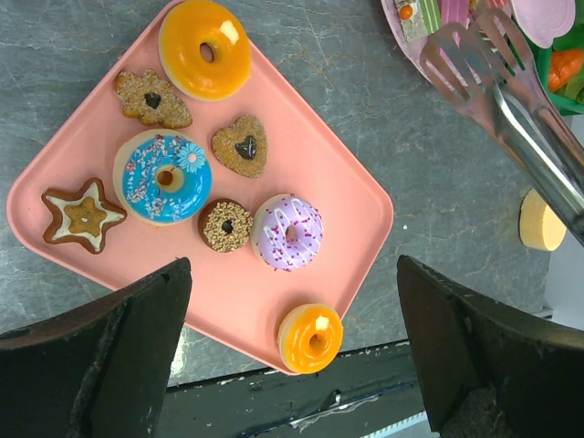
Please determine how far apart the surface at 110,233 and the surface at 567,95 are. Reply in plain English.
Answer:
From the surface at 110,233 to the surface at 567,95 it is 64.6 centimetres.
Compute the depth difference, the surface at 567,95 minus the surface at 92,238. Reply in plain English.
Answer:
The surface at 567,95 sits deeper in the scene than the surface at 92,238, by 29.6 centimetres.
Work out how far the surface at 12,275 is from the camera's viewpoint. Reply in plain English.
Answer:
The surface at 12,275 is at a depth of 23.3 centimetres.
